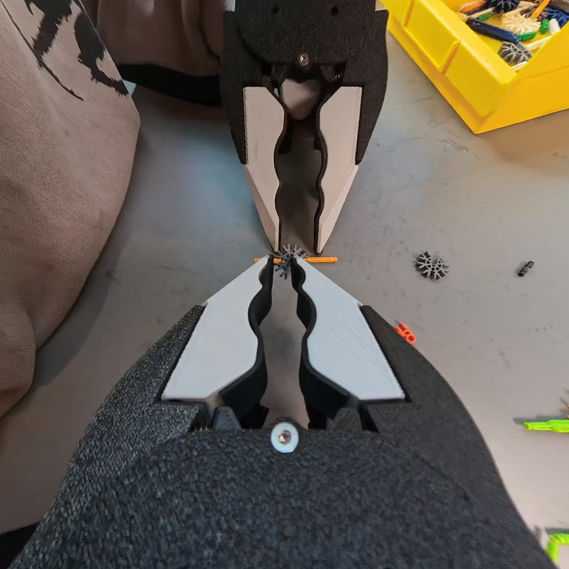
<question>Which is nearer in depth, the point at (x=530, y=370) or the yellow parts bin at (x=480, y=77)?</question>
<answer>the point at (x=530, y=370)</answer>
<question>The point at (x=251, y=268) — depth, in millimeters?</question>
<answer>about 121 mm</answer>
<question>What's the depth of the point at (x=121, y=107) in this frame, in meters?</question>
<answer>about 0.201 m</answer>
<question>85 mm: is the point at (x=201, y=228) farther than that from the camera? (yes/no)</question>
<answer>yes</answer>
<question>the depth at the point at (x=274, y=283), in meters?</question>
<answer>about 0.182 m</answer>
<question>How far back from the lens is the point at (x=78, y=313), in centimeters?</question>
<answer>about 17.9 cm</answer>
